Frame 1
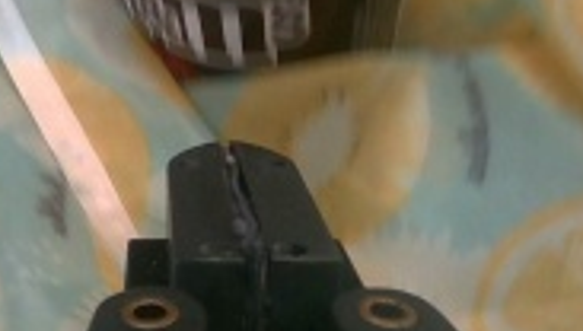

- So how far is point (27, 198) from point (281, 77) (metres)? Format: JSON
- {"result_m": 0.054}
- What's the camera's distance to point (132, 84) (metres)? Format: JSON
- {"result_m": 0.140}
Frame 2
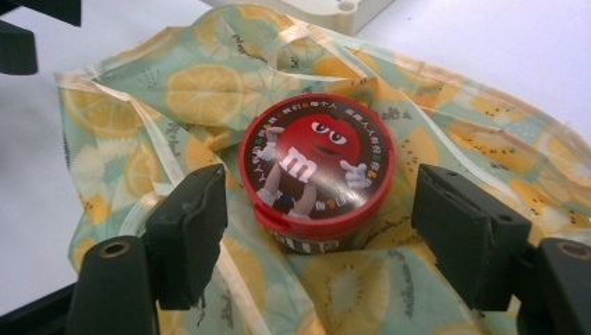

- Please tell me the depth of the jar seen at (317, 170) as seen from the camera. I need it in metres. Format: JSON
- {"result_m": 0.120}
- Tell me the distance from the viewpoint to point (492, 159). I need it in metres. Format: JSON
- {"result_m": 0.170}
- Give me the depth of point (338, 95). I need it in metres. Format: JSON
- {"result_m": 0.142}
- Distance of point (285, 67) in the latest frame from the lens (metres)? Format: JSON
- {"result_m": 0.194}
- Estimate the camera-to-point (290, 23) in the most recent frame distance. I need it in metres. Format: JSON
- {"result_m": 0.186}
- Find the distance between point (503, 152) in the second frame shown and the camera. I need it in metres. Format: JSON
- {"result_m": 0.169}
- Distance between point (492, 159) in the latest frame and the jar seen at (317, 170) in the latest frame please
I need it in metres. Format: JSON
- {"result_m": 0.115}
